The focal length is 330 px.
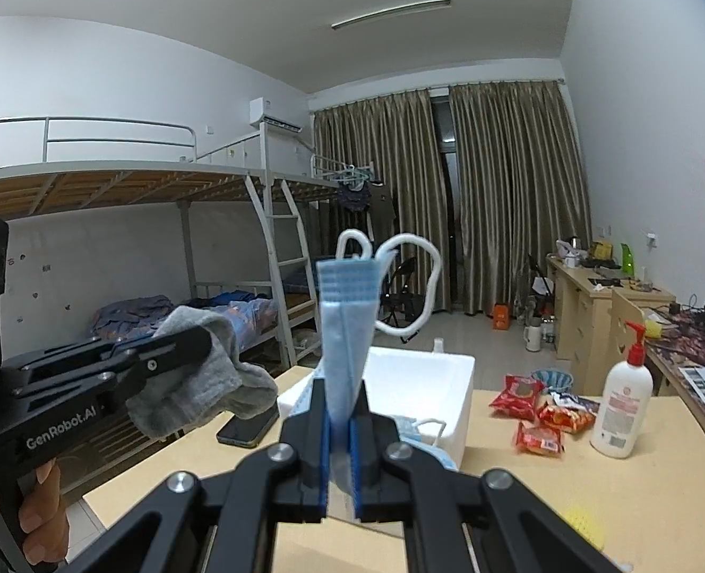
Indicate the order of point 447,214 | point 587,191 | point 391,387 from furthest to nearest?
point 447,214 > point 587,191 > point 391,387

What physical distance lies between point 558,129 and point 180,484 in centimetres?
399.5

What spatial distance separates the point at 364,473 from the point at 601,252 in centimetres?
299.8

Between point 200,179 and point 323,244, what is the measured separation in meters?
2.604

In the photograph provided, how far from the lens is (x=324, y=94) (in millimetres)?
3941

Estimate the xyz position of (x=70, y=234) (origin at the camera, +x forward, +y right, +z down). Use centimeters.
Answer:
(157.9, -190.5, -39.1)

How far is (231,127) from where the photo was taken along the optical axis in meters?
2.882

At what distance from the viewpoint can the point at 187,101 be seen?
236.5cm

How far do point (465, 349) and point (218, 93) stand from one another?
11.127ft

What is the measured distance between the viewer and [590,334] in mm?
1342

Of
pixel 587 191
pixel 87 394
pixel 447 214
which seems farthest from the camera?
pixel 447 214

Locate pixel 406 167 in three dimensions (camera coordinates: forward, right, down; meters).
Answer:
(3.639, 0.648, -1.405)

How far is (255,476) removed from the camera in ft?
0.220

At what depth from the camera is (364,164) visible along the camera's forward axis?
3849 mm

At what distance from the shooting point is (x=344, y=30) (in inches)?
98.37

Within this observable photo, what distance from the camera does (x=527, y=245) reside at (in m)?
3.185

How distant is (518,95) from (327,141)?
8.198 ft

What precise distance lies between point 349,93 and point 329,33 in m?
1.256

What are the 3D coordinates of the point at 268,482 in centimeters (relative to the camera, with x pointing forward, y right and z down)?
(6.6, -2.0, 4.7)

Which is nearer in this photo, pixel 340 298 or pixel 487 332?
pixel 340 298

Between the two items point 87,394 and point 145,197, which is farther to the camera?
point 145,197

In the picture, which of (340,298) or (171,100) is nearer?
(340,298)

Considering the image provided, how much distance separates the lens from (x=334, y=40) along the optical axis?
269.4 cm
